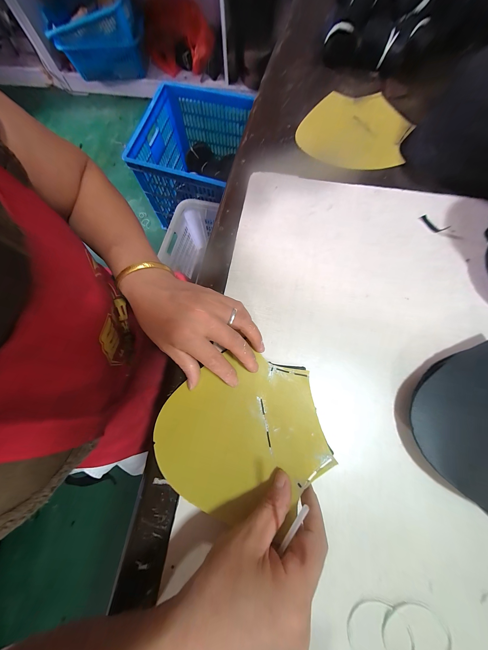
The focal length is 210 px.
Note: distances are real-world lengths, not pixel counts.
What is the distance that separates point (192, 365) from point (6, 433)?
13.4 cm

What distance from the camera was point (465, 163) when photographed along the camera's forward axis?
262mm

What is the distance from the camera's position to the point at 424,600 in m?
0.19

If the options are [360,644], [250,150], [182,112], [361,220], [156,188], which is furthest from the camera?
[182,112]

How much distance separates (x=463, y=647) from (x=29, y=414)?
40.5 centimetres

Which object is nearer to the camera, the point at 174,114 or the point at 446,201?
the point at 446,201

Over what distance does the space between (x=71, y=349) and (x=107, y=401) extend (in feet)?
0.24

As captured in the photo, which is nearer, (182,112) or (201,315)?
(201,315)

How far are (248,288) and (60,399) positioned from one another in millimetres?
214

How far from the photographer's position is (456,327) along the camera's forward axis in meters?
0.25

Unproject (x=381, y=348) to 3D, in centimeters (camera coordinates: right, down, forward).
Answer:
(16.8, 2.8, 25.2)

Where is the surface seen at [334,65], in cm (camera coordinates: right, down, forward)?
(16.8, -48.4, 38.5)

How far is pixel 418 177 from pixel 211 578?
0.51 metres

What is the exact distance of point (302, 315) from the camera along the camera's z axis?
266mm

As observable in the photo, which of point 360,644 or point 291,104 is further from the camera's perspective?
point 291,104

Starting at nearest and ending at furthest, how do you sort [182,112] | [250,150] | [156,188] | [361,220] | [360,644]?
[360,644] < [361,220] < [250,150] < [156,188] < [182,112]

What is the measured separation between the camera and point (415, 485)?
214 millimetres

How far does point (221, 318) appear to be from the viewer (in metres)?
0.21

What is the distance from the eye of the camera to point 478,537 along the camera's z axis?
0.20 m

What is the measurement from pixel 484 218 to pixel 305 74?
401mm

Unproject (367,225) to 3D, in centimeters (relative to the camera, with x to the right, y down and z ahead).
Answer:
(17.6, -14.1, 29.4)

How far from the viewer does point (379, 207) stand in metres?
0.30

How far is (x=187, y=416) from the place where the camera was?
9.22 inches
